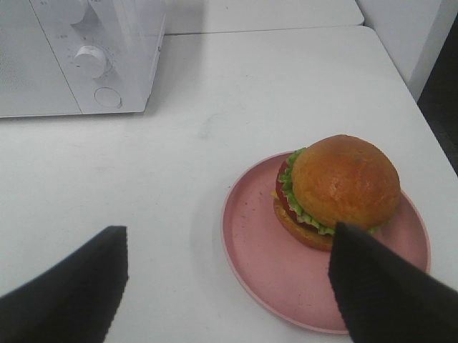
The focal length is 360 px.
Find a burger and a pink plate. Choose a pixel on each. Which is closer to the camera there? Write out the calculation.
Burger: at (343, 182), depth ≈ 32.2 cm
Pink plate: at (265, 265), depth ≈ 37.1 cm
Depths: 32.2 < 37.1
Closer: burger
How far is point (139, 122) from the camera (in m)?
0.533
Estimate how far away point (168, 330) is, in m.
0.341
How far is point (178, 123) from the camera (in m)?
0.527
